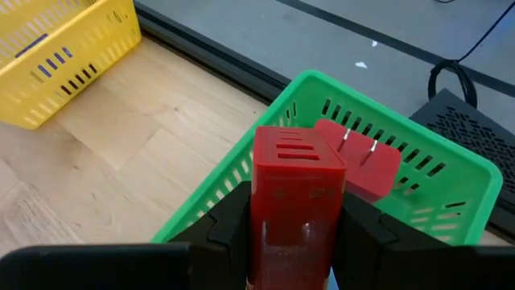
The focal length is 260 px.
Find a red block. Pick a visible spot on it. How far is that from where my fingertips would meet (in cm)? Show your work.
Where the fingertips would meet: at (284, 190), depth ≈ 10.9 cm
Red block: at (299, 167), depth ≈ 7.0 cm
Forward = object depth - fingertip depth = 7.0 - 10.9 = -3.9 cm
Right of the fingertips ≈ 0.1 cm
Down from the fingertips ≈ -1.3 cm
Total distance = √(forward² + right² + down²) = √((-3.9)² + 0.1² + (-1.3)²) = 4.1 cm
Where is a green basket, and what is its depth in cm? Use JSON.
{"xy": [440, 200], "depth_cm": 14.1}
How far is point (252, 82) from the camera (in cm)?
20.3
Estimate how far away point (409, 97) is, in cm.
110.9
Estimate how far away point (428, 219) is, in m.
0.142
